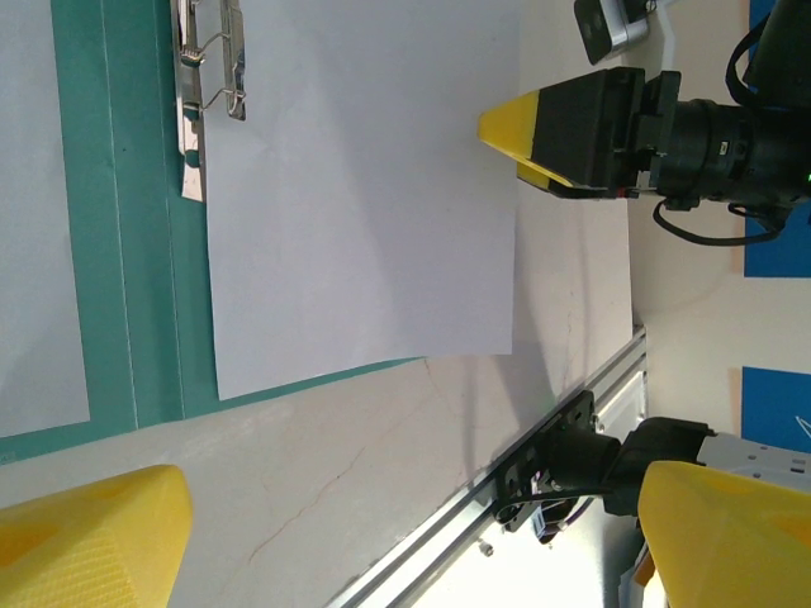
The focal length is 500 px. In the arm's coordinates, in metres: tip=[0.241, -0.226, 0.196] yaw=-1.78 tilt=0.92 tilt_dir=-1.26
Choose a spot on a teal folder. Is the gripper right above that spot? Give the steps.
Teal folder: pixel (136, 233)
Going straight down, the gripper lands at: (105, 377)
Offset right in the image ≈ 0.014 m
Offset up in the image ≈ 0.062 m
Image right, in the arm's axes = (cos(yaw), sin(yaw)) = (cos(-1.78), sin(-1.78)) = (-0.208, -0.978)
Image up, in the arm's axes = (-sin(yaw), cos(yaw)) = (0.978, -0.208)
Move = offset right * image right + offset up * image up = 0.014 * (-0.208, -0.978) + 0.062 * (0.978, -0.208) = (0.058, -0.027) m
Target = tip + move = (0.241, -0.226) + (0.058, -0.027) = (0.299, -0.253) m
Distance to move = sqrt(0.058^2 + (-0.027)^2) = 0.064 m
Lined up (within 0.02 m)? 0.064 >= 0.02, so no
